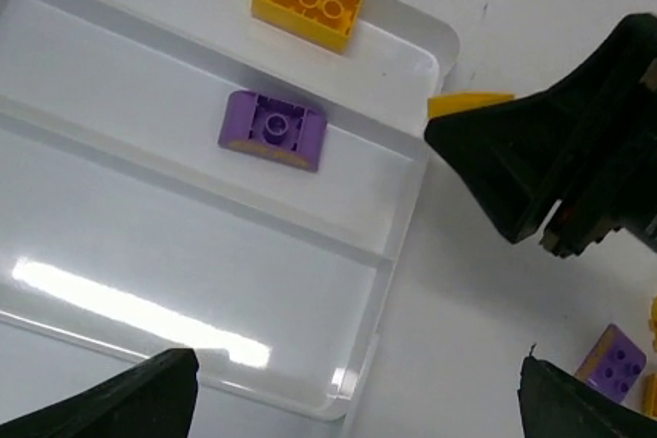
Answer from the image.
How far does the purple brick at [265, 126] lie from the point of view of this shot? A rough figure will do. 354 mm
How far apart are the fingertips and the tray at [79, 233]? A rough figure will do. 259 mm
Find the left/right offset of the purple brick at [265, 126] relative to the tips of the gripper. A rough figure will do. Left: 63 mm
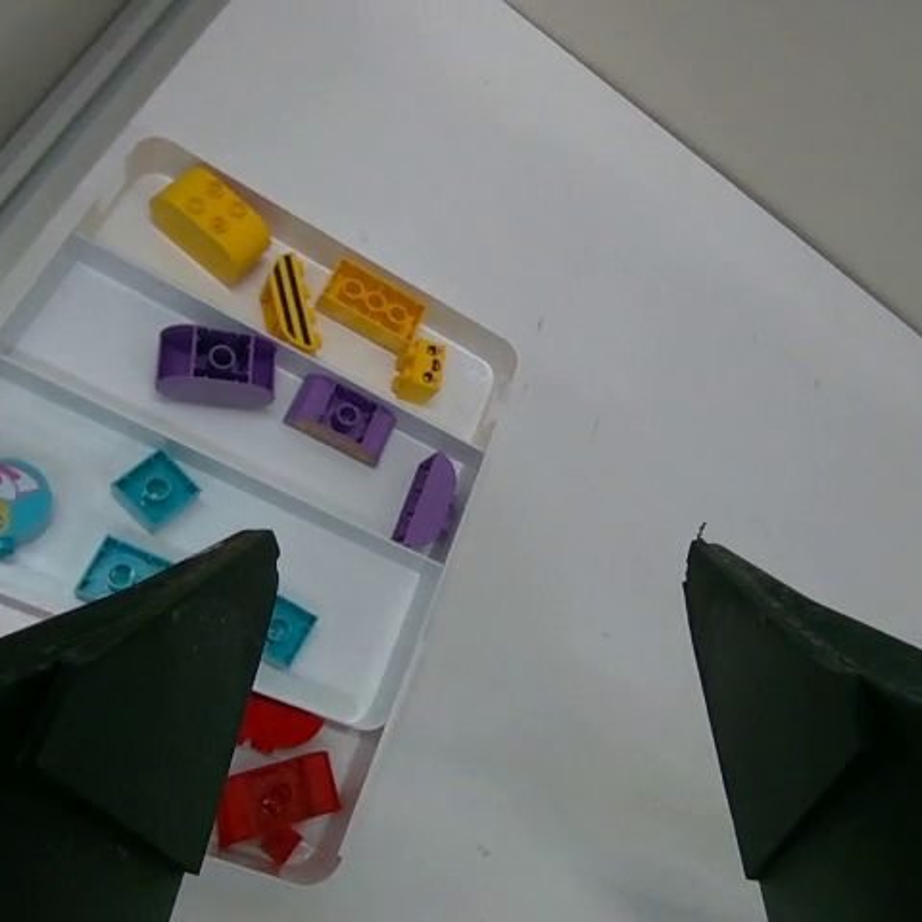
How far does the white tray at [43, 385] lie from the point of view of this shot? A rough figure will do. 384 mm
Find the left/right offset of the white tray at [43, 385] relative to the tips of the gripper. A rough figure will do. Left: 234 mm
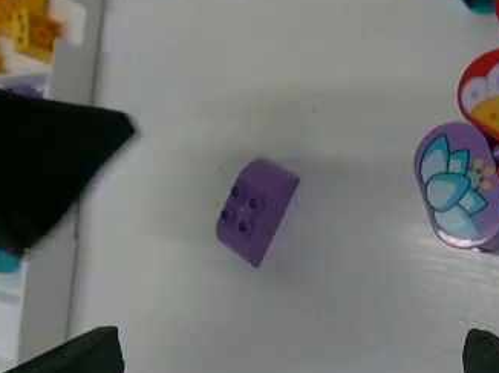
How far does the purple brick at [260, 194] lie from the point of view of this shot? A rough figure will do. 364 mm
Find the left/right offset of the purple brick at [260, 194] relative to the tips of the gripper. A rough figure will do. Left: 27 mm
